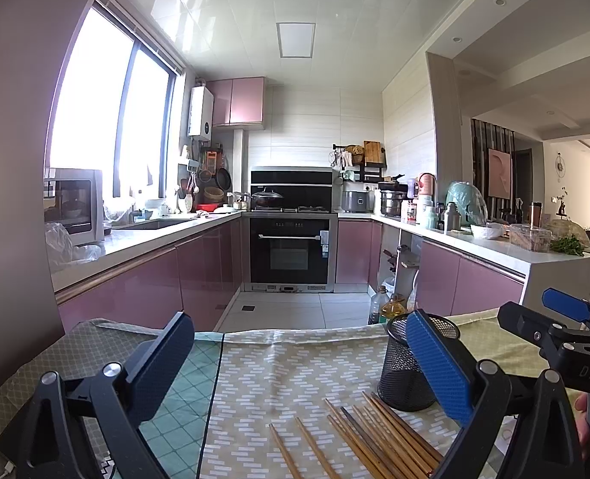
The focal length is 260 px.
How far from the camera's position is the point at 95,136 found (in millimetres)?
1166

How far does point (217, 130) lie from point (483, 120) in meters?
3.653

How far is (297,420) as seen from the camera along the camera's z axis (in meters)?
0.238

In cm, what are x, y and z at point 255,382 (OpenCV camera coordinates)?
(-5.2, 18.6, 30.3)

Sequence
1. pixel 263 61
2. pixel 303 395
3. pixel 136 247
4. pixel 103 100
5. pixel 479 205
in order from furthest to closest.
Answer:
1. pixel 263 61
2. pixel 479 205
3. pixel 103 100
4. pixel 136 247
5. pixel 303 395

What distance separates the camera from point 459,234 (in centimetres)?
111.7

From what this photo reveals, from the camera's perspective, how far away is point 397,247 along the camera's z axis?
6.163ft

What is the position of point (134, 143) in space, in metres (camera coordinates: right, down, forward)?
(-1.236, -0.736, 1.655)

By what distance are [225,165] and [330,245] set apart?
1.504 m

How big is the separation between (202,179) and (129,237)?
6.210 feet

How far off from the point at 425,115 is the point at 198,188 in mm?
2163

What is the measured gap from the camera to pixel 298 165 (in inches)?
111.05

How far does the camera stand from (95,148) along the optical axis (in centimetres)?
119.8

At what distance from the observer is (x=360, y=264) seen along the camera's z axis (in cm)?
253.4

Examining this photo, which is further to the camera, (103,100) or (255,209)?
(255,209)

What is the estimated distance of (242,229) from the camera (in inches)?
96.87

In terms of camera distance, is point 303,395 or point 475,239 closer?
point 303,395
